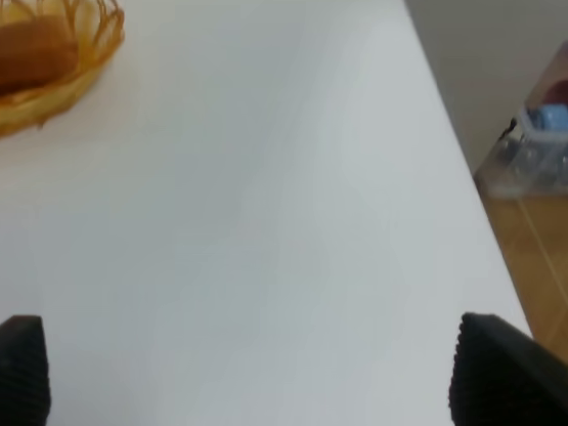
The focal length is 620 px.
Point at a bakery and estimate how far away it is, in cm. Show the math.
Pixel: (16, 54)
Edge pixels: (8, 25), (25, 88)
Span in pixels = √((25 - 8)² + (88 - 25)²) = 65 px
Physical span ≈ 4.1 cm
Depth = focal length × physical span / span in pixels = 620 × 4.1 / 65 = 39.1 cm
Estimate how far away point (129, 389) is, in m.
0.311
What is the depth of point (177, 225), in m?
0.375
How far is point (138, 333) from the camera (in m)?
0.330
